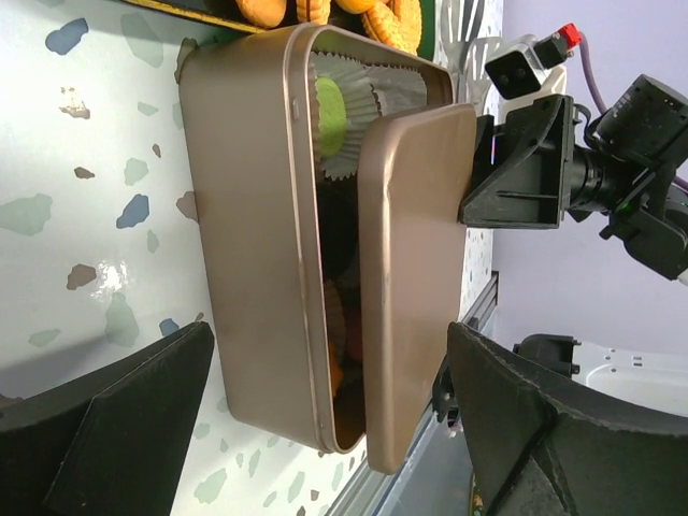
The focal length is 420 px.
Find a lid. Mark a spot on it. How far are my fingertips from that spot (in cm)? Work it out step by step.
Where the fingertips would meet: pixel (327, 330), depth ~ 14.8 cm
Lid: pixel (416, 153), depth ~ 18.6 cm
Forward = object depth - fingertip depth = 18.6 - 14.8 = 3.8 cm
Right of the fingertips ~ 3.7 cm
Down from the fingertips ~ -7.2 cm
Straight-line distance = sqrt(forward**2 + right**2 + down**2) = sqrt(3.8**2 + 3.7**2 + (-7.2)**2) = 8.9 cm
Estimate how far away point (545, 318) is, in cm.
81.3
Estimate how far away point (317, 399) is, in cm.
17.6
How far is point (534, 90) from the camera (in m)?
0.351
